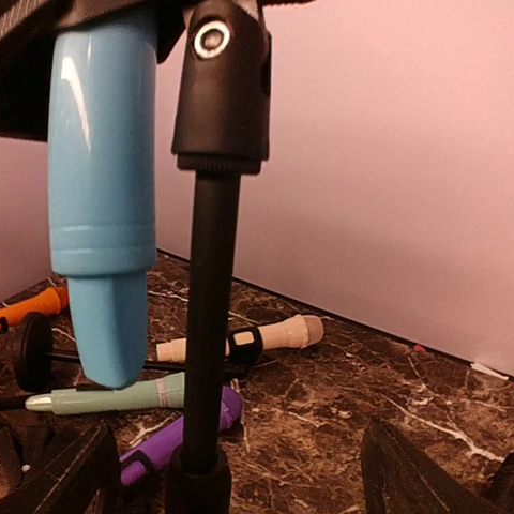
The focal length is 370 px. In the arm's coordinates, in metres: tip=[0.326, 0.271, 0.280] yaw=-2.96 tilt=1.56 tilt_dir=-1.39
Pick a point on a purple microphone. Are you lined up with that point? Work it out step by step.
Purple microphone: pixel (148, 457)
Spot straight below the gripper: below the image
Offset right in the image ≈ -0.094 m
Offset up in the image ≈ 0.133 m
Image right, in the arm's axes = (cos(yaw), sin(yaw)) = (cos(-2.96), sin(-2.96)) = (-0.984, -0.181)
Image up, in the arm's axes = (-sin(yaw), cos(yaw)) = (0.181, -0.984)
Move = offset right × image right + offset up × image up = -0.094 × (-0.984, -0.181) + 0.133 × (0.181, -0.984) = (0.117, -0.114) m
Target = tip + move = (0.326, 0.271) + (0.117, -0.114) = (0.443, 0.157) m
Distance to move = √(0.117² + (-0.114)²) = 0.163 m
Lined up (within 0.02 m)? 0.163 ≥ 0.02, so no
